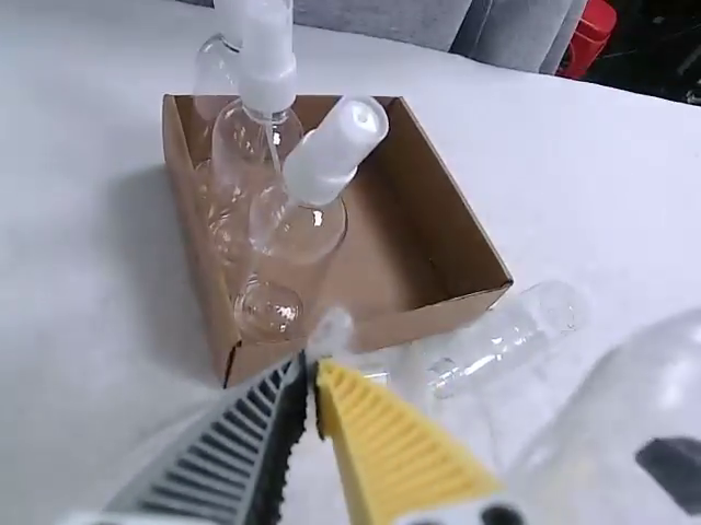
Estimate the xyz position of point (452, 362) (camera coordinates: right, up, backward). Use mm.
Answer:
(62, -60, -305)

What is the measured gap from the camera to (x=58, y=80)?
0.364 metres

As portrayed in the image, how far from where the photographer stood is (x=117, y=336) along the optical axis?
0.272 meters

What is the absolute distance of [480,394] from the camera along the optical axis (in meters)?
0.296

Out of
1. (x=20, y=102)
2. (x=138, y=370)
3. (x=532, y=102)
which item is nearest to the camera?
(x=138, y=370)

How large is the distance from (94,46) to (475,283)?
0.348m

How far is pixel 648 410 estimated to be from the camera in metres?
0.322

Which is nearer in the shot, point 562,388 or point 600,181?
point 562,388

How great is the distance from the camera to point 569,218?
399 millimetres

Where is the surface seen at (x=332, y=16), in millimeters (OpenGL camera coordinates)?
(-19, 249, -497)

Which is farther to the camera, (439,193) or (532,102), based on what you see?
(532,102)

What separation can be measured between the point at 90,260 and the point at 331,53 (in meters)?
0.292

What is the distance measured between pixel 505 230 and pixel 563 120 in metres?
0.171

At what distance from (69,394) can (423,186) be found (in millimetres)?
247

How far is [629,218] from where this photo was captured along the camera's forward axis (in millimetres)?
420

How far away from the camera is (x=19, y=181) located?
1.021 ft

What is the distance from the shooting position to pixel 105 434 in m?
0.243

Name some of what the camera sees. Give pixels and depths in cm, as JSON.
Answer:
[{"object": "open cardboard box", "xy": [411, 246], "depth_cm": 35.6}]
